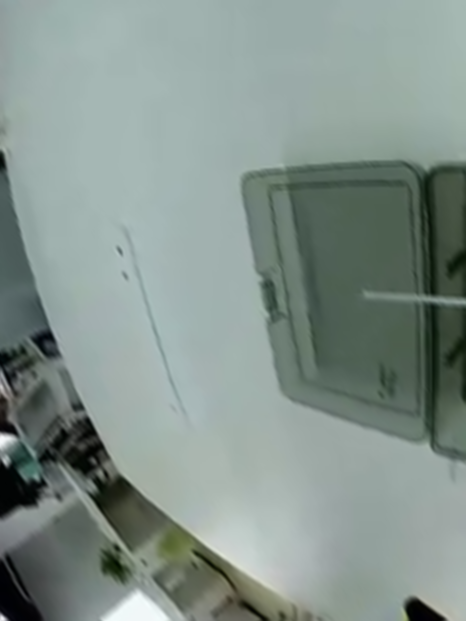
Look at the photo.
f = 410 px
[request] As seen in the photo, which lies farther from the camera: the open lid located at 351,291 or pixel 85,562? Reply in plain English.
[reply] Pixel 85,562 is more distant.
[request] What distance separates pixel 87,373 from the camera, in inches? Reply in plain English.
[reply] Roughly 36.0 inches from the viewpoint.
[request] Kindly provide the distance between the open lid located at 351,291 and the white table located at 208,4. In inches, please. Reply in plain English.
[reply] Close to 9.7 inches.
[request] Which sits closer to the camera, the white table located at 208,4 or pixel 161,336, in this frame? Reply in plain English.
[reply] the white table located at 208,4
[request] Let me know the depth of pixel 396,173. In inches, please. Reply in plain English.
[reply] Around 6.9 inches.
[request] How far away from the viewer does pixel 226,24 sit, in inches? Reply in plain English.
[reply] It's about 10.0 inches away.
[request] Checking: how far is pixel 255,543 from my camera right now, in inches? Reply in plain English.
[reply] Approximately 25.1 inches.
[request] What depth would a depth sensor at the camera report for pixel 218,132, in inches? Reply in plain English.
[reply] The camera is 12.0 inches from pixel 218,132.
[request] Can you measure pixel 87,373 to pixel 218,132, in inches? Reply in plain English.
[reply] I get 29.4 inches.
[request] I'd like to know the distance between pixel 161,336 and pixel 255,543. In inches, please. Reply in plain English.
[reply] Close to 15.9 inches.
